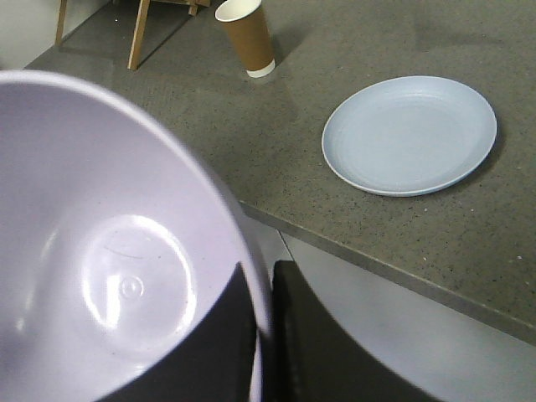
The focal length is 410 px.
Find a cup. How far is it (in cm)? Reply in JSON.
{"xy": [243, 18], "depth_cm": 69.5}
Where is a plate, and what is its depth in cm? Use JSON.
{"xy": [408, 136], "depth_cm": 57.3}
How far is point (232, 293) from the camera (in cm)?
9.5
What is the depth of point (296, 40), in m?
0.84
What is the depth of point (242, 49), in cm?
74.7
